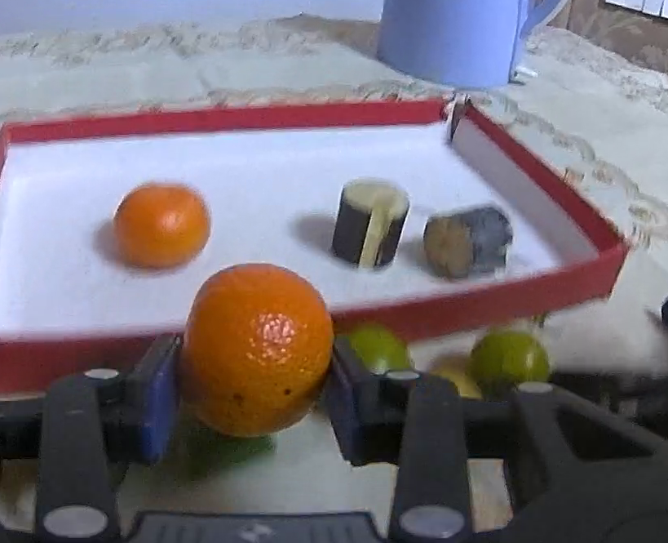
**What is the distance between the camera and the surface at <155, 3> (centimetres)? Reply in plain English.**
Somewhere near 110.7 cm.

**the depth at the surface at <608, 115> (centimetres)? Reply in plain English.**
The depth is 57.7 cm.

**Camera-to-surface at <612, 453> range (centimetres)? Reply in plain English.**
Around 8.1 cm.

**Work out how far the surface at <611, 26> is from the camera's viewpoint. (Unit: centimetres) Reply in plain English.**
I'd say 100.0 cm.

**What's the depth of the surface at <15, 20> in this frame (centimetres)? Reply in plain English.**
110.1 cm, roughly.

